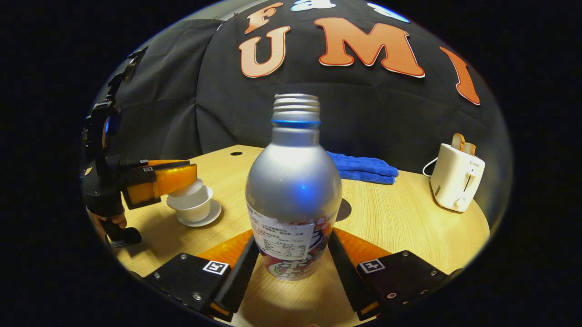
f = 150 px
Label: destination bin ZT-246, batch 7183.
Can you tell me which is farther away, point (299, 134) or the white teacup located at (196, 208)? The white teacup located at (196, 208) is further away.
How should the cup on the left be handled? Grip it gently and keep it level, since it looks breakable and sits on a saucer.
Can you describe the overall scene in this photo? A fisheye view shows a wooden table with several objects on it, including a silver bottle between two gripper fingers, a white cup on a saucer, a folded blue cloth and a white toaster. Another gripper with orange fingers reaches in from the left near the cup. Behind the table hangs a dark cloth with large letters on it.
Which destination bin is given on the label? ZT-246
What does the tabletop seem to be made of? Light-coloured wood, or a wood-look laminate
